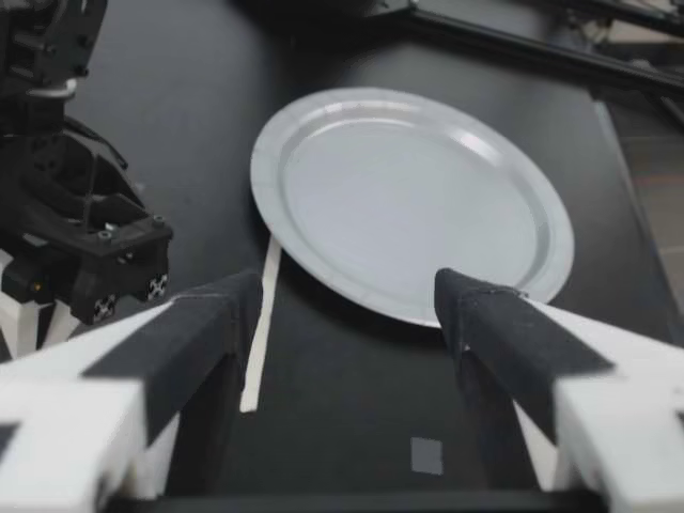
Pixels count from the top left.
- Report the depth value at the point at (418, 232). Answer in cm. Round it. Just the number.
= 52
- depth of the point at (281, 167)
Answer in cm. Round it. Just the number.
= 52
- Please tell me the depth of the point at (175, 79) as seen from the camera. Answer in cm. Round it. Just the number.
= 57
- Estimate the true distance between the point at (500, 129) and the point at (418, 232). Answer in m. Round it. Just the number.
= 0.18
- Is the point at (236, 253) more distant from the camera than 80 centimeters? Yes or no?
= No
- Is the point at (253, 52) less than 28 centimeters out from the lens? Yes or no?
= No
